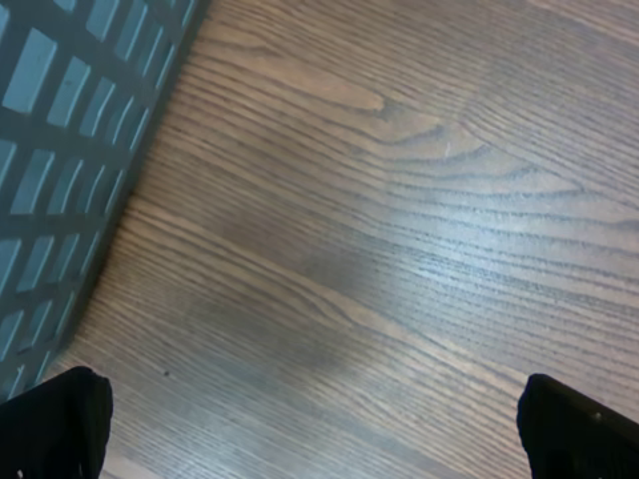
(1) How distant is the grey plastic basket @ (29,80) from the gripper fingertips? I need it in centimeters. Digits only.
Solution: 13.1
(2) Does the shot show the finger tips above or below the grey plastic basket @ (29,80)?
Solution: below
